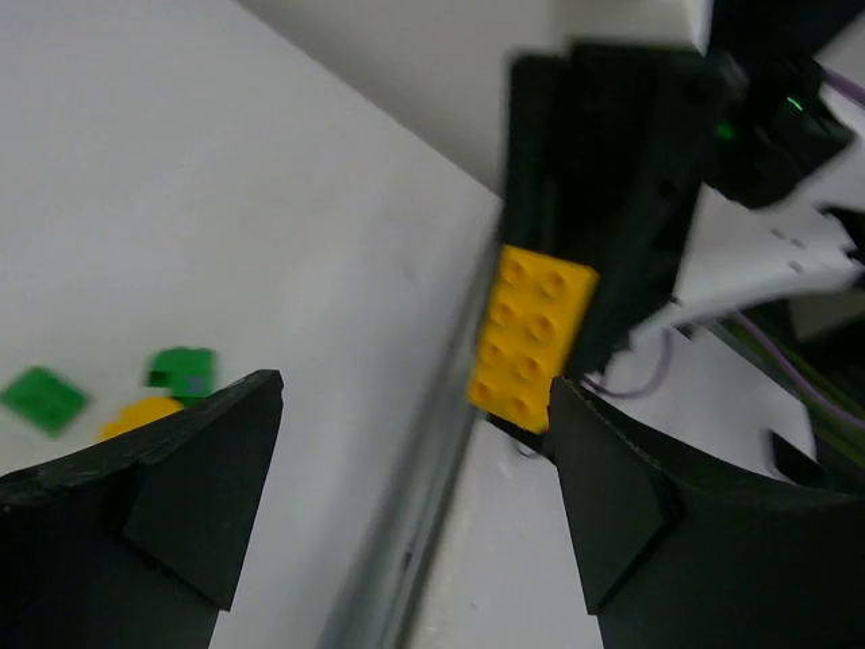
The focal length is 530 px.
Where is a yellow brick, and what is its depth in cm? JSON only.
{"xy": [542, 294], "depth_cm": 20.1}
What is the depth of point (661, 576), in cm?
7.5
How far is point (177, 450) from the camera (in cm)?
9.1
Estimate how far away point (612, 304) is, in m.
0.204
